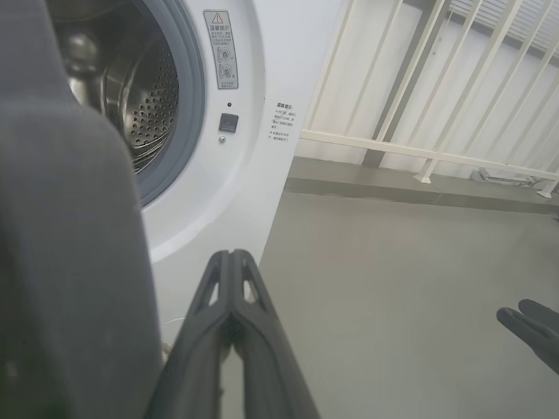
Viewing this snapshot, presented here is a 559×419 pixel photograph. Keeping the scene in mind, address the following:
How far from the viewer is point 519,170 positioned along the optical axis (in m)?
2.19

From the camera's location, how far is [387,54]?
1535 mm

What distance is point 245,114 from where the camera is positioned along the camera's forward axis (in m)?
0.42

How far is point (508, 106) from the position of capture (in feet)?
6.28

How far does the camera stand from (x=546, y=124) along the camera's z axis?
2.09 m

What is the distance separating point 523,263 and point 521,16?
1.11 m

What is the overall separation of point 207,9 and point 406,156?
169.7 cm

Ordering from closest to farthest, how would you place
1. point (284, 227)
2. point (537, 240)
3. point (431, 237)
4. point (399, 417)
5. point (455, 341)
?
point (399, 417) < point (455, 341) < point (284, 227) < point (431, 237) < point (537, 240)

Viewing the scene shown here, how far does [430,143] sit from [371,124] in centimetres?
34.2

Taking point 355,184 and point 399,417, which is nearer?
point 399,417

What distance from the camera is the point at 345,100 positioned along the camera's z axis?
1541mm

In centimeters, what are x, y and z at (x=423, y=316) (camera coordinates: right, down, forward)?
(39.8, 29.9, 97.1)

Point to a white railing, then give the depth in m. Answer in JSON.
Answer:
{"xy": [453, 63], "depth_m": 1.574}

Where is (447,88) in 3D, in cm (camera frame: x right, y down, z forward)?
(78.1, -56.5, 168.2)

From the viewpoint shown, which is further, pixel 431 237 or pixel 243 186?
pixel 431 237

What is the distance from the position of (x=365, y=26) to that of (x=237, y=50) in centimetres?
123.1

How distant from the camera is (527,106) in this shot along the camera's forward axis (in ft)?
6.45

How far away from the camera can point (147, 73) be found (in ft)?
2.11
